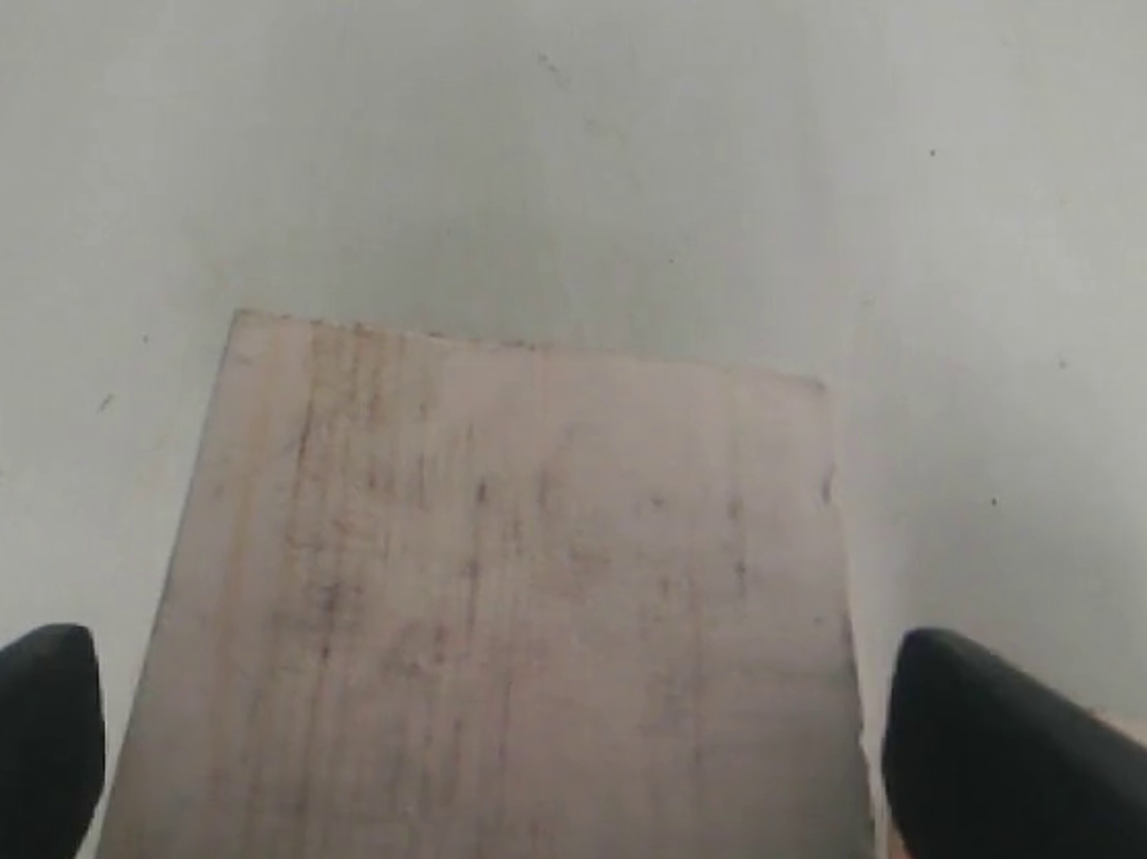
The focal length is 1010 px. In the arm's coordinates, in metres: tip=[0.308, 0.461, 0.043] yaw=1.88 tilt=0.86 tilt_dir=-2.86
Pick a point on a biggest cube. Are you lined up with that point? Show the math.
Biggest cube: pixel (519, 522)
Going straight down, the gripper lands at: (506, 698)
Gap right in the image ~ 0.001 m
Gap up in the image ~ 0.019 m
Image right, in the arm's axes = (cos(yaw), sin(yaw)) = (cos(1.88), sin(1.88)) = (-0.304, 0.953)
Image up, in the arm's axes = (-sin(yaw), cos(yaw)) = (-0.953, -0.304)
Move = gap right * image right + gap up * image up = 0.001 * (-0.304, 0.953) + 0.019 * (-0.953, -0.304) = (-0.018, -0.005) m
Target = tip + move = (0.308, 0.461) + (-0.018, -0.005) = (0.290, 0.456) m
Length of the move = sqrt((-0.018)**2 + (-0.005)**2) = 0.019 m
Lined up (within 0.02 m)? 0.019 < 0.02, so yes
